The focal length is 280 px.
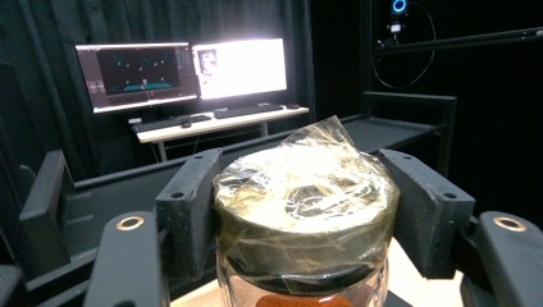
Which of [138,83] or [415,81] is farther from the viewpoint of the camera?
[138,83]

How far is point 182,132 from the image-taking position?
1.57 m

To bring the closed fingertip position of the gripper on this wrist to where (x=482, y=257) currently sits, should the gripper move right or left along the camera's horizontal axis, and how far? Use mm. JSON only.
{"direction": "right", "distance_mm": 37}

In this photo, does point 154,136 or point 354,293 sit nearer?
point 354,293

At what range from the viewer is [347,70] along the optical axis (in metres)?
1.45

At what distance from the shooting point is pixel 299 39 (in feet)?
7.90

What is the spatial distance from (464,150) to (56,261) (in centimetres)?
140.8

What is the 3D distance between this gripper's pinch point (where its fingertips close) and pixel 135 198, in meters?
0.15

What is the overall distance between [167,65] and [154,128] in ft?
1.74

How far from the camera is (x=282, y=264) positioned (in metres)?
0.07

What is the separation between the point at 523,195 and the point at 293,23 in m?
1.97

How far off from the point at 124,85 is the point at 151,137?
1.849 ft

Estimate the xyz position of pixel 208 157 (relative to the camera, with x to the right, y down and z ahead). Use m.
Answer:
(-0.022, 0.001, 0.098)

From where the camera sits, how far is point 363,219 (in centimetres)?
7.2

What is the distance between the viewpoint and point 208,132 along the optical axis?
1.66m

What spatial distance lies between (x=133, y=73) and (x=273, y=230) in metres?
2.04

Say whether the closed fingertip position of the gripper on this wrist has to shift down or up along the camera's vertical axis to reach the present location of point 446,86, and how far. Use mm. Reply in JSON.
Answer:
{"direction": "up", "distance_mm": 303}

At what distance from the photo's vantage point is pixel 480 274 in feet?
0.21

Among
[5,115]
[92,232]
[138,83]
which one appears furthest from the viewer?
[138,83]

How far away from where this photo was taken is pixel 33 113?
68.02 inches

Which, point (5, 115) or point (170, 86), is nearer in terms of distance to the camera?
point (5, 115)

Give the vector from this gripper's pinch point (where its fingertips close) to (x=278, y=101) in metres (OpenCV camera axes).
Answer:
(0.050, -0.459, 2.286)

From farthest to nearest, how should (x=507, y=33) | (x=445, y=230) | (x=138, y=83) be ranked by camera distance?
(x=138, y=83) > (x=507, y=33) > (x=445, y=230)

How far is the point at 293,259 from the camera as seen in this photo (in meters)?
0.07

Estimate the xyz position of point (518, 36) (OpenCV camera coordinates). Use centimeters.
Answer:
(78.9, -37.7, 88.6)

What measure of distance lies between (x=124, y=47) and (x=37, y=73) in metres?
0.55

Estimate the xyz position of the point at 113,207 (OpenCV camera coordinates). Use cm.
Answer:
(-11.3, 3.9, 19.8)
